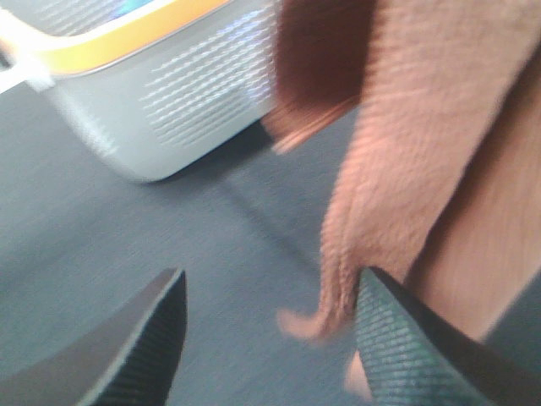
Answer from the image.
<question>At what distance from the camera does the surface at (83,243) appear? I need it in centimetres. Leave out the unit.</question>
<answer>41.6</answer>
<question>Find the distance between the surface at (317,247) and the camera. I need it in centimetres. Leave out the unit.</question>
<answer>38.9</answer>
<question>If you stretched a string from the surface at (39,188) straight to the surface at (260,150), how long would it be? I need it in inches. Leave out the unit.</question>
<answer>9.5</answer>
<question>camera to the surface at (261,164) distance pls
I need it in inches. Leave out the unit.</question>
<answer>17.6</answer>
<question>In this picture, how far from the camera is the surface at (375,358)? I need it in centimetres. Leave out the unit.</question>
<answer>11.1</answer>
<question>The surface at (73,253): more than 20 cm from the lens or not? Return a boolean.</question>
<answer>True</answer>
